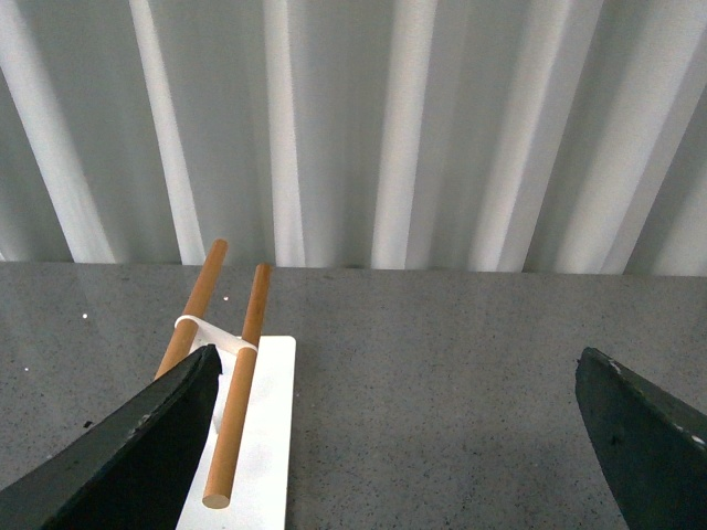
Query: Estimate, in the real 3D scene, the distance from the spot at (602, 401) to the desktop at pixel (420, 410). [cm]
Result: 36.4
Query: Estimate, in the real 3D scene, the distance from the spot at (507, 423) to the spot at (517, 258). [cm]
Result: 32.1
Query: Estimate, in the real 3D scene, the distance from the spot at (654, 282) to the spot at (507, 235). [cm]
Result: 24.7
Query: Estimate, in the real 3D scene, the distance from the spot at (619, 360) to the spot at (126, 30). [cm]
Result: 68.8
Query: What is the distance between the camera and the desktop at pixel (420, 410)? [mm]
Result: 436
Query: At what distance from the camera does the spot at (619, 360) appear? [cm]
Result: 51.1
